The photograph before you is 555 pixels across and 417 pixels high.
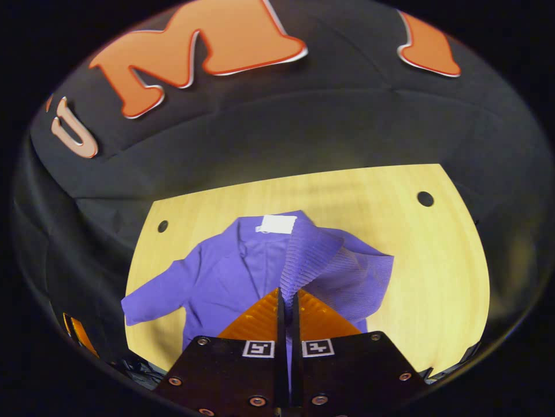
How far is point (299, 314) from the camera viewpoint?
3.84 inches

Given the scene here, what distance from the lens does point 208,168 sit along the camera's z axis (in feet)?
1.569

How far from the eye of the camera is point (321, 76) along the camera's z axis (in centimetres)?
22.4

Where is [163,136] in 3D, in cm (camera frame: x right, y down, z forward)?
(-25.7, -18.6, 33.1)

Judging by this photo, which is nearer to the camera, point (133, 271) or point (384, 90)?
point (384, 90)

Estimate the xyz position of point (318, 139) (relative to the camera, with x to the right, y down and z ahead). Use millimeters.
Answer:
(93, -176, 386)

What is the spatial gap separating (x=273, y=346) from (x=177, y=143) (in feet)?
1.481

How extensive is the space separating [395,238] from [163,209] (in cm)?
79.0

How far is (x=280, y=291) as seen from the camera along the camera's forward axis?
5.09 inches

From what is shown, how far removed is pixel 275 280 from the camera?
36.5 cm

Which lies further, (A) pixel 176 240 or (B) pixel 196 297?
(A) pixel 176 240

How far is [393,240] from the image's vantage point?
0.367 metres

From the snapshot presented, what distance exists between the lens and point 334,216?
45.1 cm

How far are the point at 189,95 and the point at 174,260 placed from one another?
0.491 metres

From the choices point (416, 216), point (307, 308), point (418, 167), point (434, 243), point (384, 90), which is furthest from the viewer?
point (418, 167)

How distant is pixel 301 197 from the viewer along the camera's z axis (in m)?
0.513

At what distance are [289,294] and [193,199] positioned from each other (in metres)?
0.602

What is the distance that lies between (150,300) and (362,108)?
77.1 cm

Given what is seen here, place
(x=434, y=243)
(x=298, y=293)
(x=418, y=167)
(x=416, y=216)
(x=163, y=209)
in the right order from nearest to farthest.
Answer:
(x=298, y=293), (x=434, y=243), (x=416, y=216), (x=418, y=167), (x=163, y=209)

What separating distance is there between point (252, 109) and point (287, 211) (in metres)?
0.303

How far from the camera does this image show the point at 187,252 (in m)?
0.486

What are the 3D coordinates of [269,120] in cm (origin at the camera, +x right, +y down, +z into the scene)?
(-1.7, -19.6, 32.8)

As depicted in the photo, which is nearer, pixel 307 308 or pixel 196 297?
pixel 307 308
